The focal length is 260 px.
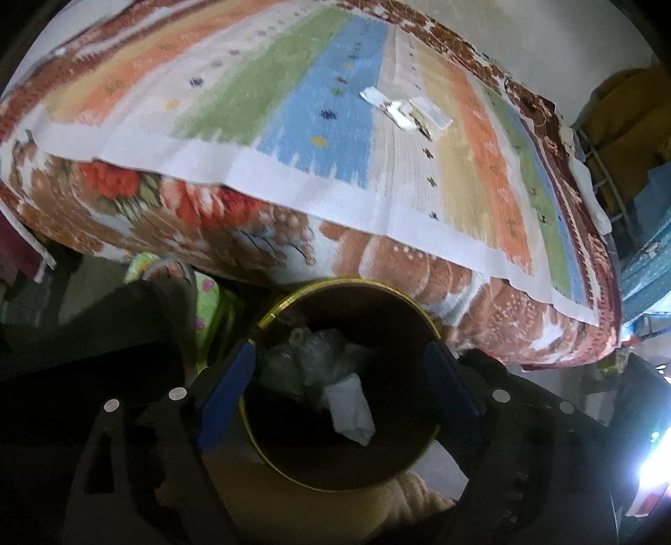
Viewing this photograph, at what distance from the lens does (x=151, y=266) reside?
0.41 meters

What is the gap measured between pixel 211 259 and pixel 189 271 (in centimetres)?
20.2

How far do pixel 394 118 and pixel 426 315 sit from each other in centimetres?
27.5

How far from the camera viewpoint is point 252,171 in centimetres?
21.5

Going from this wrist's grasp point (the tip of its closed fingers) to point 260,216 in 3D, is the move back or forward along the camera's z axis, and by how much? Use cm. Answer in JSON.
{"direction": "forward", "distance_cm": 9.7}

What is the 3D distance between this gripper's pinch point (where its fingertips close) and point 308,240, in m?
0.14

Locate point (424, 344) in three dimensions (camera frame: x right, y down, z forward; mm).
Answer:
(110, 88, 317)

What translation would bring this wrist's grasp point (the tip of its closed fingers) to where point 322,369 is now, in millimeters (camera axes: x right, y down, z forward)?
(-27, 110, 252)

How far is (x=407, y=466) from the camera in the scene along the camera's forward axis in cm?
23.6

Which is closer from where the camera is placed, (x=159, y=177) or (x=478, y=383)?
(x=478, y=383)

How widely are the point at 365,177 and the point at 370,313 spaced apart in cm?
18.4

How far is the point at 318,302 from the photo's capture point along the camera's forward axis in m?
0.32

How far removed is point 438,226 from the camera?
0.27m

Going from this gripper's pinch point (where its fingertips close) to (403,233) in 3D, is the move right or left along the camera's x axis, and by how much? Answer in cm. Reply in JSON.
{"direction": "right", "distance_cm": 6.6}

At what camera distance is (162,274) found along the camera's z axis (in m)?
0.40

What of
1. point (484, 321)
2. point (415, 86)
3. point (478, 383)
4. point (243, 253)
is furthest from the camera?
point (415, 86)

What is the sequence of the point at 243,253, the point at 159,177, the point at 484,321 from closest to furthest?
1. the point at 159,177
2. the point at 243,253
3. the point at 484,321

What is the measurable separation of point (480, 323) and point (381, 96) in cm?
38.5

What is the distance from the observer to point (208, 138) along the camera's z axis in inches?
8.21

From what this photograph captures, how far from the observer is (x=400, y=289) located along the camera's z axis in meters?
0.29

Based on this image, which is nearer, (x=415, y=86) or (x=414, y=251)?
(x=414, y=251)

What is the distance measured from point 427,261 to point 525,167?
509 millimetres

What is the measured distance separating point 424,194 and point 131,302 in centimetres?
36.0

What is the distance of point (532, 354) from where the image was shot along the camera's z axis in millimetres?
408

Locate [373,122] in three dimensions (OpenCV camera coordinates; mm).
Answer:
(46, -208, 299)

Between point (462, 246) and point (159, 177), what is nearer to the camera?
point (159, 177)

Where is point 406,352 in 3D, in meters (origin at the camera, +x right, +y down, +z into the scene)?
(0.096, 0.109, 0.351)
